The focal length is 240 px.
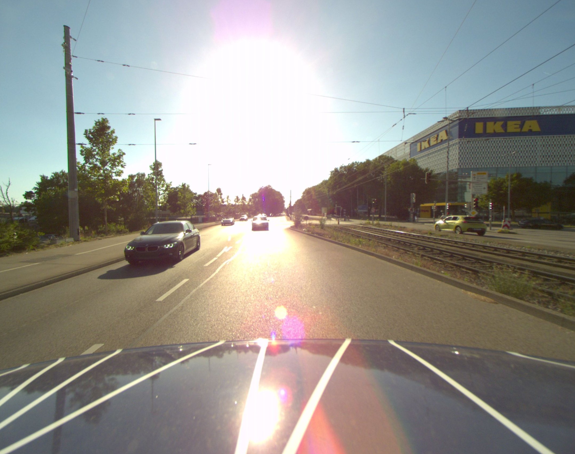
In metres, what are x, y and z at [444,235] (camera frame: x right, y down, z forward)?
(11.24, 0.59, 18.83)

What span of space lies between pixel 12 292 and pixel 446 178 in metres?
33.5

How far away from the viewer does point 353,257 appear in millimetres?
8499

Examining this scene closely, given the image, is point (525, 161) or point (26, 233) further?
point (525, 161)

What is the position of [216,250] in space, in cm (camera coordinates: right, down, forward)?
(-352, 110, 1158)

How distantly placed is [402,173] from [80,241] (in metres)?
71.3

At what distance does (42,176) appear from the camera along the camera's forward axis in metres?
61.7

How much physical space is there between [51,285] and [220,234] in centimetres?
1478

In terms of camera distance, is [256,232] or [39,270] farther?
[256,232]

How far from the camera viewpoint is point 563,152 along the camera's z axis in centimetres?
7586

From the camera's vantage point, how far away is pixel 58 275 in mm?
6565

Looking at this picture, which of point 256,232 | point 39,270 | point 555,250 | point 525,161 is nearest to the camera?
point 39,270

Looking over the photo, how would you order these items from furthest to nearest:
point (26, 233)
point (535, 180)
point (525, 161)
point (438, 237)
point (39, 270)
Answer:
point (525, 161) → point (535, 180) → point (438, 237) → point (26, 233) → point (39, 270)

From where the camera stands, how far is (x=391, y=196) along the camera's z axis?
69.1 meters

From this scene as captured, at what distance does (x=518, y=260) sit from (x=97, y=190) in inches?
911

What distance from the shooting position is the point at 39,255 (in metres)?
9.33

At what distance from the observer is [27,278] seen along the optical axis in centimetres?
612

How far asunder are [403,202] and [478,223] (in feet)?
169

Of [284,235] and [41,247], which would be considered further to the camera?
[284,235]

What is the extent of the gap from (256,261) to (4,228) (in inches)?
428

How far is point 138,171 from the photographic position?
6951 cm

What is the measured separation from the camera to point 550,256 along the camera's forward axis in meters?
10.2

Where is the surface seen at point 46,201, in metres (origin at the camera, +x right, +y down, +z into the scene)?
(-48.38, -5.17, 44.41)
